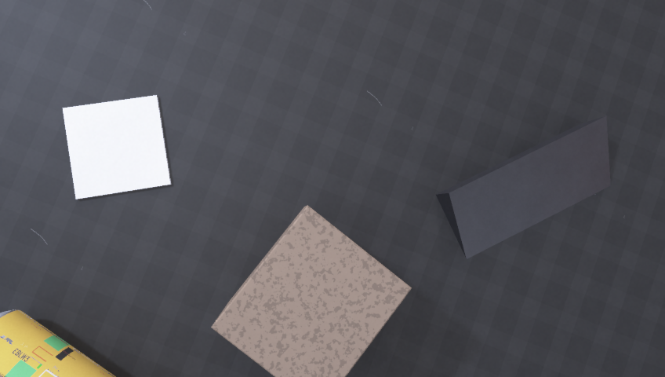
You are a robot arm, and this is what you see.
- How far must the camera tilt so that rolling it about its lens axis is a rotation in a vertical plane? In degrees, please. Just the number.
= 84
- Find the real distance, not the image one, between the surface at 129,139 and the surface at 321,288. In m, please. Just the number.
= 0.177
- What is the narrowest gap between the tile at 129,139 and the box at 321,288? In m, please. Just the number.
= 0.084
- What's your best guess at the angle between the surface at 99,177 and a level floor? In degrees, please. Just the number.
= 0
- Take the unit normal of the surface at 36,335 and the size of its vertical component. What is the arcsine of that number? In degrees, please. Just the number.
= 12
